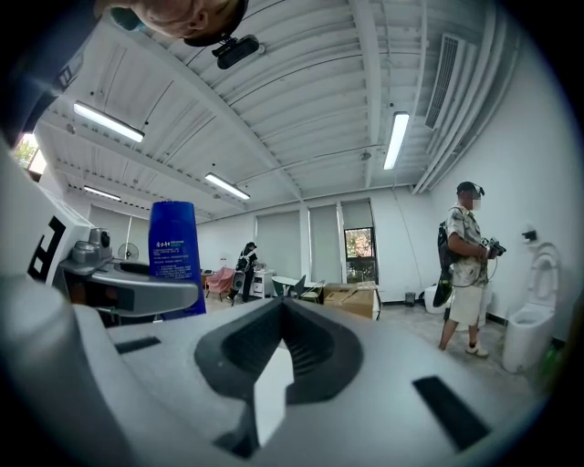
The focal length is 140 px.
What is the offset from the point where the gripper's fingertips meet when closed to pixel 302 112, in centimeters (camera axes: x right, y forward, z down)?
(21.2, 133.4, -159.0)

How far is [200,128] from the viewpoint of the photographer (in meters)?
1.498

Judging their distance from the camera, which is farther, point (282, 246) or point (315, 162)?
point (282, 246)

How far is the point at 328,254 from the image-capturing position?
3356mm

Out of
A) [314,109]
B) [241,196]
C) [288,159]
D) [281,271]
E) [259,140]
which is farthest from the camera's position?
[281,271]

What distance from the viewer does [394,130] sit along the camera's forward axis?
48.43 inches

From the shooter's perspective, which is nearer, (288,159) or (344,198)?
(288,159)

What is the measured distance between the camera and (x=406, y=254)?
2.527 meters

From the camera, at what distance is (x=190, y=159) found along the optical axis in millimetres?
2069

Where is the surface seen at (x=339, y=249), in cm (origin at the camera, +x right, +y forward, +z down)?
(131.3, 325.6, 42.7)

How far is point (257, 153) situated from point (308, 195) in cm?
183.6

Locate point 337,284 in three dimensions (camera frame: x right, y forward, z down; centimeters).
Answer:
(106.4, 270.5, 109.5)

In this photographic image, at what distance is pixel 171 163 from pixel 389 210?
4.870 meters

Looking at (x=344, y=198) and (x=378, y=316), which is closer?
(x=378, y=316)

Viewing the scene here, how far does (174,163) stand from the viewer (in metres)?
2.090

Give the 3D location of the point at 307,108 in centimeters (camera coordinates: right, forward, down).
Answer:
(25.6, 137.3, -155.4)

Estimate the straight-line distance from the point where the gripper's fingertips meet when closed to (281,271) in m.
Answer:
3.750

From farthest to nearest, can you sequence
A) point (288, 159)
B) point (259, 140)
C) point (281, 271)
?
point (281, 271), point (288, 159), point (259, 140)

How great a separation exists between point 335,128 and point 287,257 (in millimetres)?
3087

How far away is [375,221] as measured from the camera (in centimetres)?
297.6

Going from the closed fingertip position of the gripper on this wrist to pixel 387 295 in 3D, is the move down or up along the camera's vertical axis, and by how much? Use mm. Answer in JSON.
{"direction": "down", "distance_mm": 1371}

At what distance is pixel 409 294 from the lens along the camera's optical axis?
2.161 metres

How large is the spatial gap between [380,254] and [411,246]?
2.485ft

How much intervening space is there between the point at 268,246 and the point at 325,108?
344.7 centimetres

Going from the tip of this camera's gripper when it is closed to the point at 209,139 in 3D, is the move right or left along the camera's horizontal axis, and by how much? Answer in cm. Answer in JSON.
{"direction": "left", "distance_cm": 118.3}

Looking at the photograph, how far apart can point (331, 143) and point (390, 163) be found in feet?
3.399

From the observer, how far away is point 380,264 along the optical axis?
2.782 m
